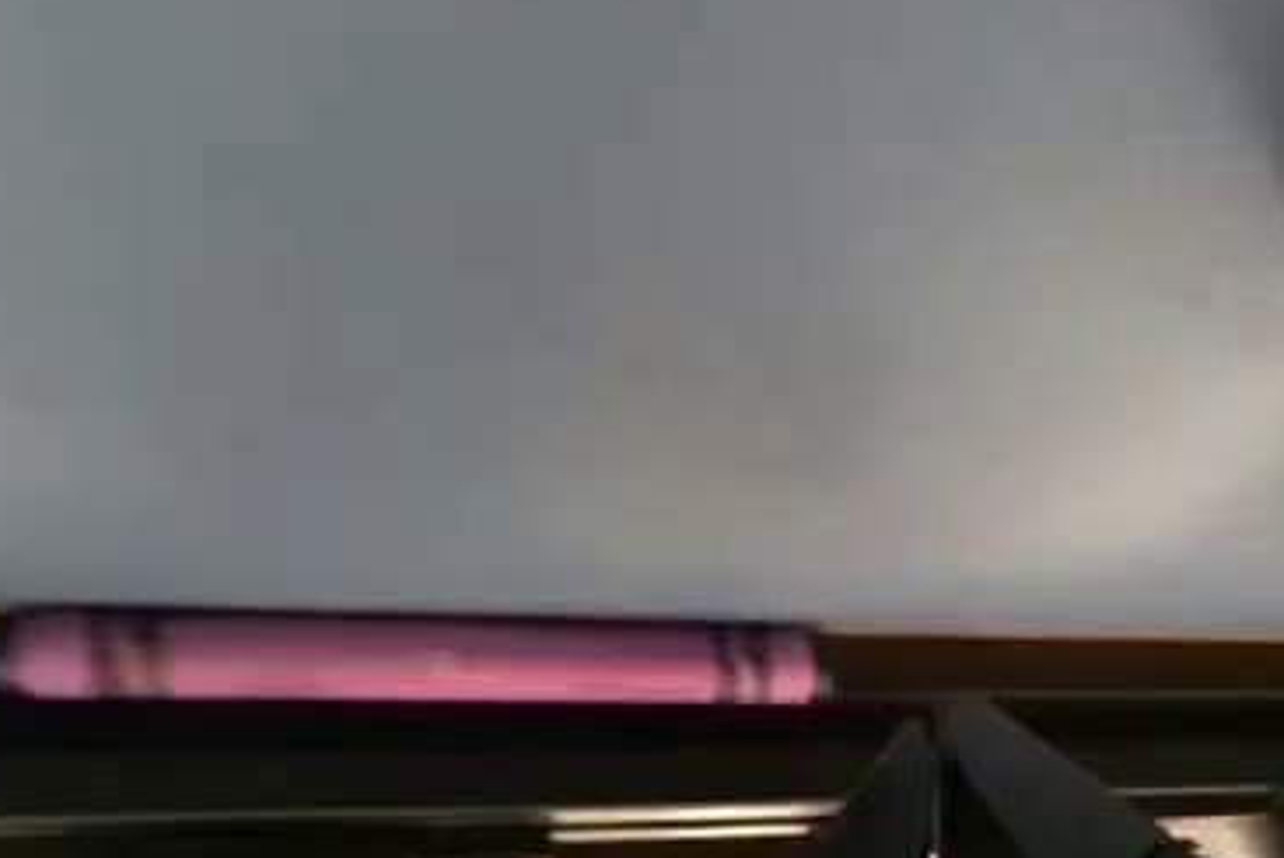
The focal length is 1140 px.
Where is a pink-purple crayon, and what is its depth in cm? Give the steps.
Location: (404, 660)
Edges: (5, 653), (816, 664)
Span in pixels = √((816 - 5)² + (664 - 653)²) = 811 px
Physical span ≈ 8.0 cm
Distance = focal length · physical span / span in pixels = 1140 · 8.0 / 811 = 11.2 cm
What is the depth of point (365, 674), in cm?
11.5
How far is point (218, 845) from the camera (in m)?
0.106
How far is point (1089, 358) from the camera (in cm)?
8.2
